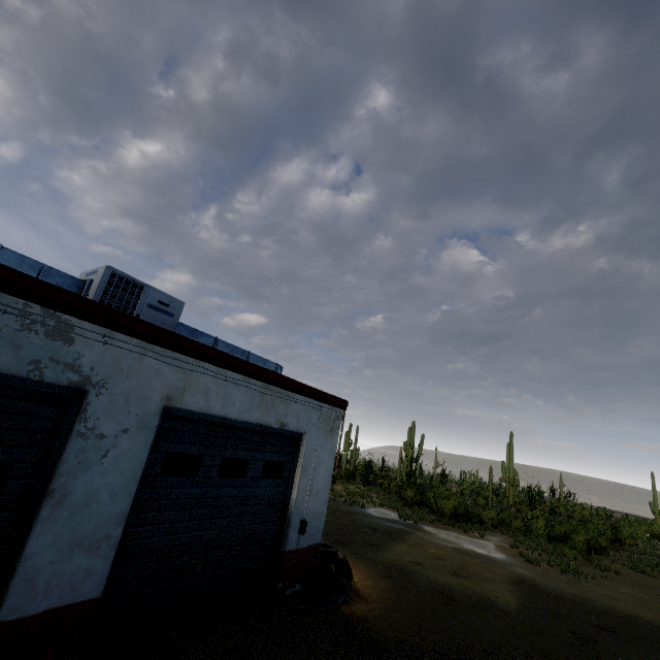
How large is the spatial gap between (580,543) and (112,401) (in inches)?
1054

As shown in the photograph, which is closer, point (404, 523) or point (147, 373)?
point (147, 373)

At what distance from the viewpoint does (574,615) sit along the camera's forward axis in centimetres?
968

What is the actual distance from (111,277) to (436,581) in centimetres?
1208

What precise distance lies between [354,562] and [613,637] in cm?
690

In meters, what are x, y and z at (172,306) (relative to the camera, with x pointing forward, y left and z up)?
(6.01, 2.86, 0.42)

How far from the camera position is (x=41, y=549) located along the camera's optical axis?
367cm

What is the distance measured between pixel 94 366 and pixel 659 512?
6461cm

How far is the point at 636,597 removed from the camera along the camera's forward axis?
1312cm

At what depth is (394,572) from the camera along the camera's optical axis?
405 inches

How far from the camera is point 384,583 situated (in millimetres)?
9016

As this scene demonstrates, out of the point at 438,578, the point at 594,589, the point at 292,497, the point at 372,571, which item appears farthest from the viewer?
the point at 594,589

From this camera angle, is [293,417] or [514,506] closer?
[293,417]

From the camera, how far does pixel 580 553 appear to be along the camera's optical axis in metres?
19.5

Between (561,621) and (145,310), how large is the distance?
13002mm

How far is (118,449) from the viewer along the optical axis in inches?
171

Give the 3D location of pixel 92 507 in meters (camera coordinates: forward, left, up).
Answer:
(4.08, 2.94, -2.20)

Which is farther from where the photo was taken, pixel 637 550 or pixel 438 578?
pixel 637 550

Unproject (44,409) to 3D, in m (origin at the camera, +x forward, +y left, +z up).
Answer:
(3.86, 3.34, -0.94)

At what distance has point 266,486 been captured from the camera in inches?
266

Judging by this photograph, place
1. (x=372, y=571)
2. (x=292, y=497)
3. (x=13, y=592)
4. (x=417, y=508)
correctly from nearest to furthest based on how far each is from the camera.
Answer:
(x=13, y=592)
(x=292, y=497)
(x=372, y=571)
(x=417, y=508)

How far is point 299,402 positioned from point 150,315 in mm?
3524

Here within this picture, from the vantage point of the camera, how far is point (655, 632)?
9.64 meters
